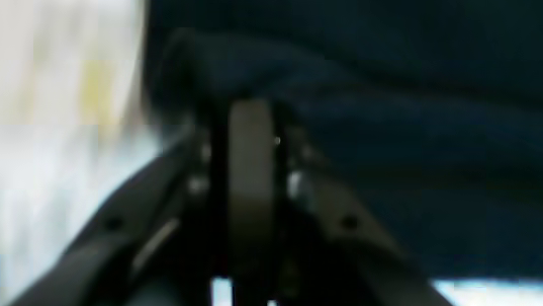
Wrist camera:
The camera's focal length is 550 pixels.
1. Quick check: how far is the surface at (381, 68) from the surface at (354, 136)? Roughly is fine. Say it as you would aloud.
three centimetres
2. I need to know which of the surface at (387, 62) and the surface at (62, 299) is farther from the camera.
the surface at (387, 62)
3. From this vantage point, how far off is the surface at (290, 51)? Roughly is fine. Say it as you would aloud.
eighteen centimetres
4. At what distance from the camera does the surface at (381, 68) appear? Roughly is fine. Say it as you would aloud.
twenty centimetres
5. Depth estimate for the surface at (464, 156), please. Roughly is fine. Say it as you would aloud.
twenty centimetres
